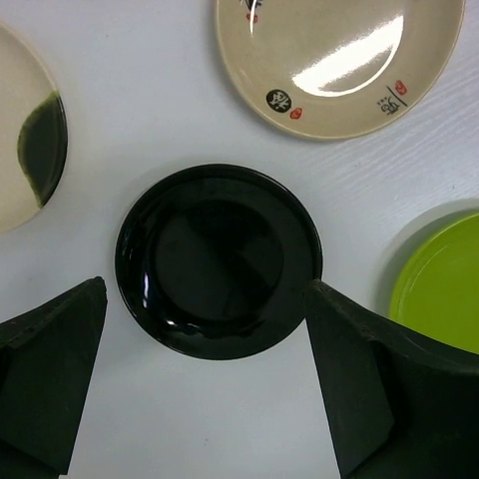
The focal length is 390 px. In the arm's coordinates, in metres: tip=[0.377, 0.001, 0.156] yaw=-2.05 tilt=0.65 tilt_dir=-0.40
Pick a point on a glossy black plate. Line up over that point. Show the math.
Glossy black plate: at (218, 259)
Spot straight below the gripper: (223, 223)
Error right in the picture ≈ -0.004 m
Error up in the picture ≈ -0.029 m
Picture right, in the arm's axes = (cos(yaw), sin(yaw)) = (cos(-2.05), sin(-2.05)) = (-0.461, -0.887)
Picture up, in the arm's axes = (-sin(yaw), cos(yaw)) = (0.887, -0.461)
Move = error right × picture right + error up × picture up = -0.004 × (-0.461, -0.887) + (-0.029) × (0.887, -0.461) = (-0.024, 0.017) m
Goal = tip + move = (0.377, 0.001) + (-0.024, 0.017) = (0.353, 0.018) m
Length of the move = √((-0.024)² + 0.017²) = 0.029 m
Lined up already (within 0.02 m)? 0.029 ≥ 0.02, so no
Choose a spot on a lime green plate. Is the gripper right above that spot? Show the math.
Lime green plate: at (471, 278)
Spot straight below the gripper: (223, 223)
Error right in the picture ≈ 0.188 m
Error up in the picture ≈ -0.045 m
Picture right, in the arm's axes = (cos(yaw), sin(yaw)) = (cos(-2.05), sin(-2.05)) = (-0.461, -0.887)
Picture up, in the arm's axes = (-sin(yaw), cos(yaw)) = (0.887, -0.461)
Move = error right × picture right + error up × picture up = 0.188 × (-0.461, -0.887) + (-0.045) × (0.887, -0.461) = (-0.127, -0.146) m
Goal = tip + move = (0.377, 0.001) + (-0.127, -0.146) = (0.250, -0.145) m
Length of the move = √((-0.127)² + (-0.146)²) = 0.194 m
Lined up (within 0.02 m)? 0.194 ≥ 0.02, so no
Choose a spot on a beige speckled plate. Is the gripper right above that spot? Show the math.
Beige speckled plate: at (336, 59)
Spot straight below the gripper: (223, 223)
Error right in the picture ≈ 0.076 m
Error up in the picture ≈ 0.109 m
Picture right, in the arm's axes = (cos(yaw), sin(yaw)) = (cos(-2.05), sin(-2.05)) = (-0.461, -0.887)
Picture up, in the arm's axes = (-sin(yaw), cos(yaw)) = (0.887, -0.461)
Move = error right × picture right + error up × picture up = 0.076 × (-0.461, -0.887) + 0.109 × (0.887, -0.461) = (0.062, -0.118) m
Goal = tip + move = (0.377, 0.001) + (0.062, -0.118) = (0.439, -0.117) m
Length of the move = √(0.062² + (-0.118)²) = 0.133 m
Lined up (within 0.02 m)? 0.133 ≥ 0.02, so no
